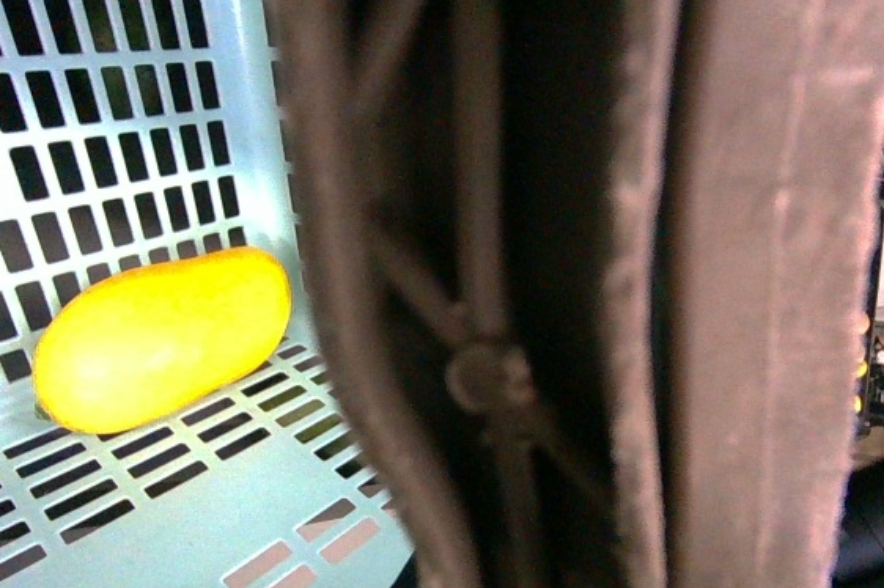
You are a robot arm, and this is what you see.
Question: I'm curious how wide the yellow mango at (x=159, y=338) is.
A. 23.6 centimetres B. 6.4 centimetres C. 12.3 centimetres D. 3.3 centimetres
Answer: B.

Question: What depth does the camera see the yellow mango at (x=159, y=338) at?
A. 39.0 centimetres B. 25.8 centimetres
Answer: B.

